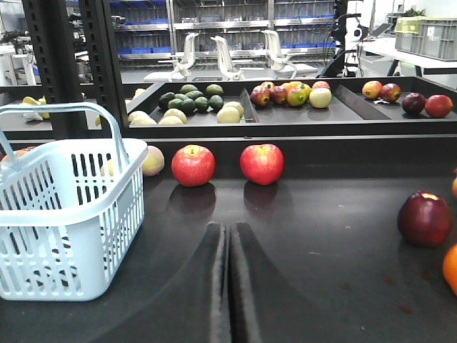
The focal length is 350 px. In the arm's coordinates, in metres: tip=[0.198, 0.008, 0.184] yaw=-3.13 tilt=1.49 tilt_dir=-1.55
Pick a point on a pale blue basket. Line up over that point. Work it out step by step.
Pale blue basket: at (65, 244)
Spot straight below the gripper: below the picture
Offset right in the picture ≈ -0.198 m
Offset up in the picture ≈ 0.254 m
Picture right, in the arm's axes = (cos(yaw), sin(yaw)) = (cos(-3.13), sin(-3.13)) = (-1.000, -0.012)
Picture up, in the arm's axes = (-sin(yaw), cos(yaw)) = (0.012, -1.000)
Move = offset right × picture right + offset up × picture up = -0.198 × (-1.000, -0.012) + 0.254 × (0.012, -1.000) = (0.201, -0.252) m
Goal = tip + move = (0.198, 0.008) + (0.201, -0.252) = (0.399, -0.244) m
Distance to move = √(0.201² + (-0.252)²) = 0.322 m
Already lined up (within 0.02 m)? 0.322 ≥ 0.02, so no
